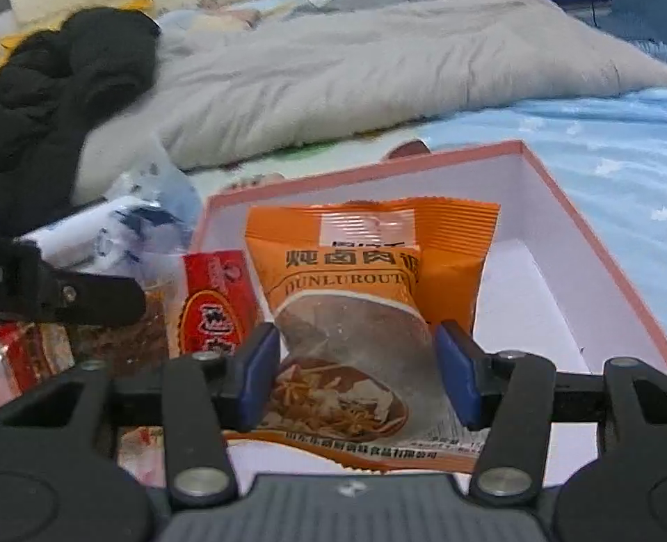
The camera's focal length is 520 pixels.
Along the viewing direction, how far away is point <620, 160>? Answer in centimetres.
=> 58.1
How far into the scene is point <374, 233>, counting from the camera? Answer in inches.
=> 6.2
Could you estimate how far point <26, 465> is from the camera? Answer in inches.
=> 2.2
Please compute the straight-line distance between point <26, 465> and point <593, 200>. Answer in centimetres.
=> 59.6
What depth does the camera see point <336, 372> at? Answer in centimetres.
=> 14.0
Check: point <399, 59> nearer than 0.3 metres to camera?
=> no
